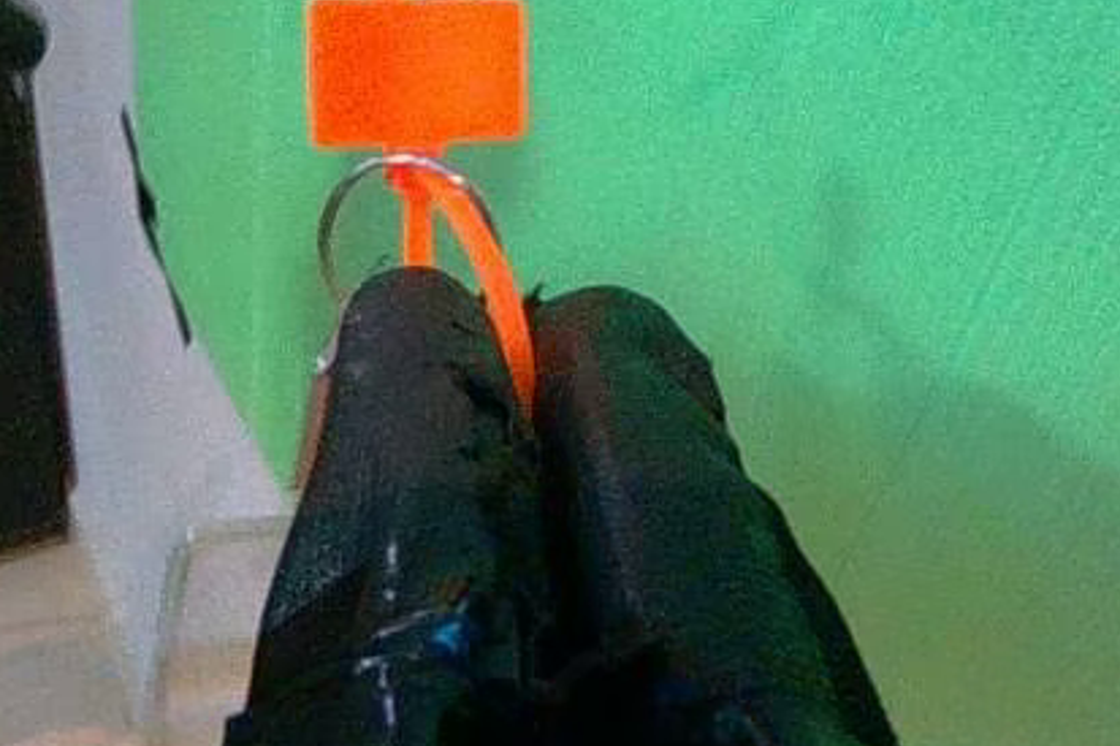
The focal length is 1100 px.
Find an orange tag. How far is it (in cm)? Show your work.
Position in the image: (405, 69)
Endpoints: (310, 2), (522, 2)
Apparent span = 522 - 310 = 212 px
Actual span ≈ 2.3 cm
Depth = focal length * actual span / apparent span = 1100 * 2.3 / 212 = 11.9 cm
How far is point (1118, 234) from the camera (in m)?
0.105
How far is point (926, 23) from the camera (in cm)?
11.9
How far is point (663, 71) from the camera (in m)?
0.158
